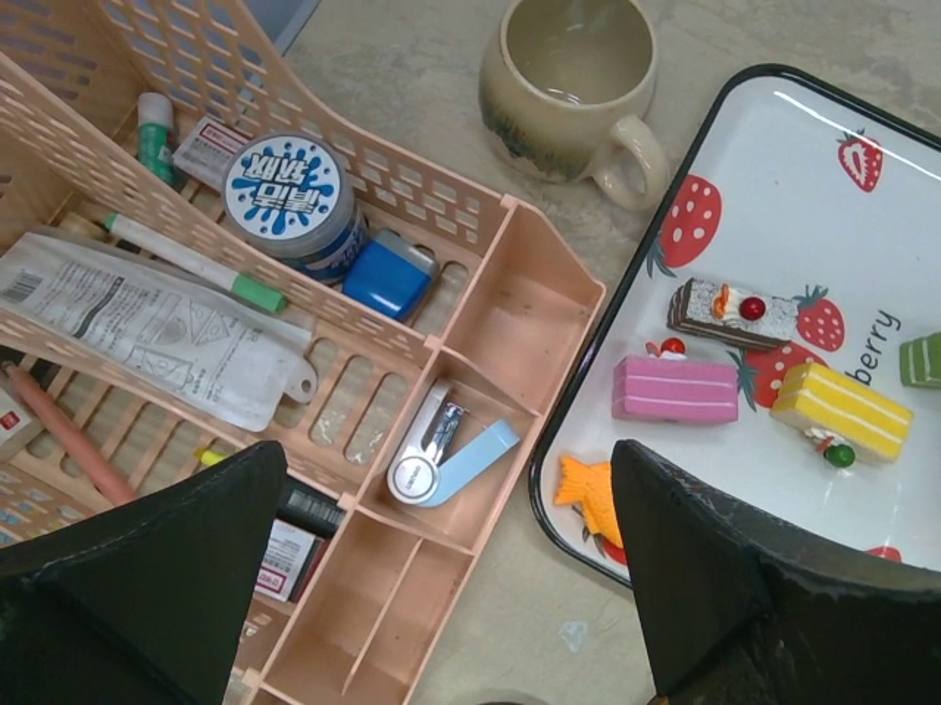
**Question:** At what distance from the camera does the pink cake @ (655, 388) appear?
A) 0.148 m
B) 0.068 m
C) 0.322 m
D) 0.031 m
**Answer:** C

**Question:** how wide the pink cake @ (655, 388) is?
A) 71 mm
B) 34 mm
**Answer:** B

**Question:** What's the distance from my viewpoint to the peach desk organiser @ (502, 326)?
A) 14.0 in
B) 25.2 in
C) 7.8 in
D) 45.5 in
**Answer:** A

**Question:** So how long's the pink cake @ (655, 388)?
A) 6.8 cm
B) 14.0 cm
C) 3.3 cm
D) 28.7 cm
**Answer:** A

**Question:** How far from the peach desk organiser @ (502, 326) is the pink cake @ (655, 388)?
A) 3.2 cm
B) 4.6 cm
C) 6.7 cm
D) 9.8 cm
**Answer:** D

